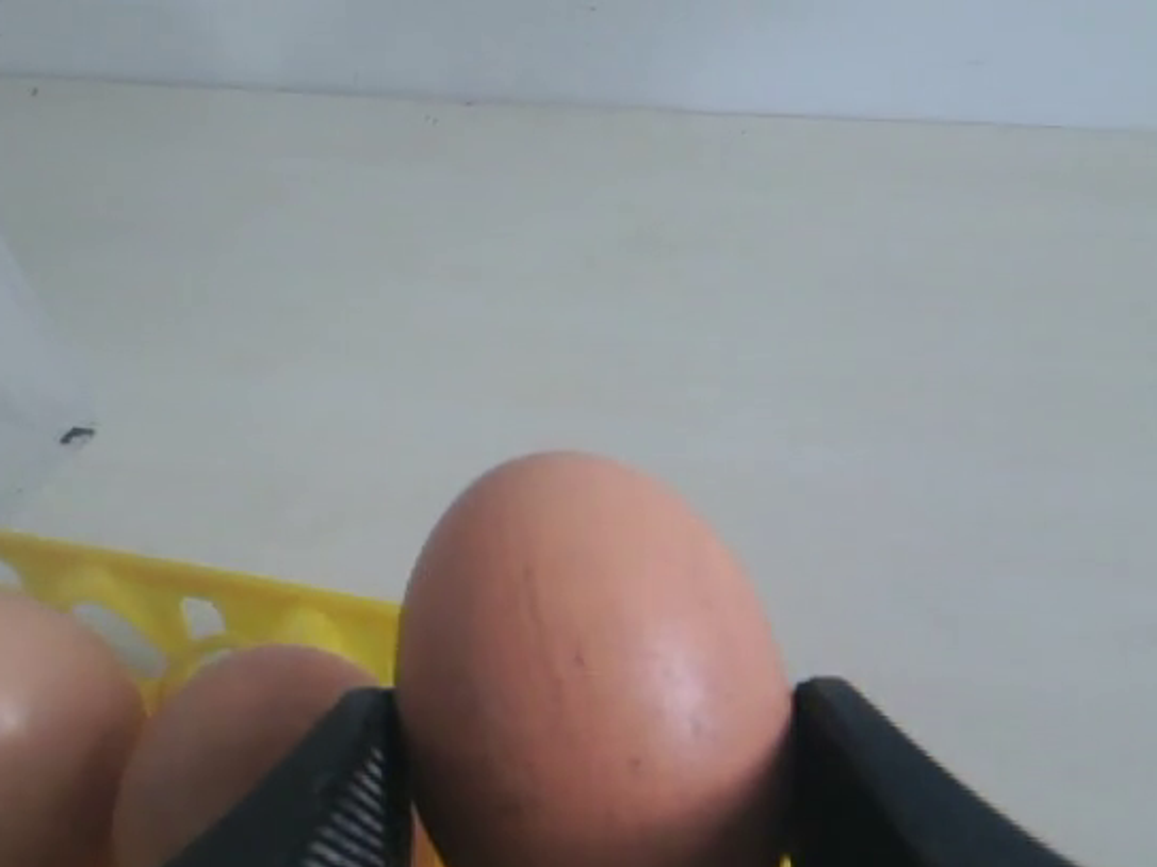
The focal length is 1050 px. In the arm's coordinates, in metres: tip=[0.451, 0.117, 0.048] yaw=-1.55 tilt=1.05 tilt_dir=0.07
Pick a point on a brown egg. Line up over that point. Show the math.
Brown egg: at (589, 714)
Spot straight below the gripper: (594, 764)
Offset right in the picture ≈ 0.001 m
Offset up in the picture ≈ -0.007 m (measured in the arm's xy plane; from this camera angle, the point appears above the landing spot)
Picture right, in the arm's axes = (cos(yaw), sin(yaw)) = (cos(-1.55), sin(-1.55)) = (0.021, -1.000)
Picture up, in the arm's axes = (-sin(yaw), cos(yaw)) = (1.000, 0.021)
Move = offset right · picture right + offset up · picture up = 0.001 · (0.021, -1.000) + (-0.007) · (1.000, 0.021) = (-0.007, -0.001) m
Goal = tip + move = (0.451, 0.117) + (-0.007, -0.001) = (0.444, 0.116) m
Distance to move = √((-0.007)² + (-0.001)²) = 0.007 m
Lined up to begin with (within 0.02 m)? 0.007 < 0.02, so yes
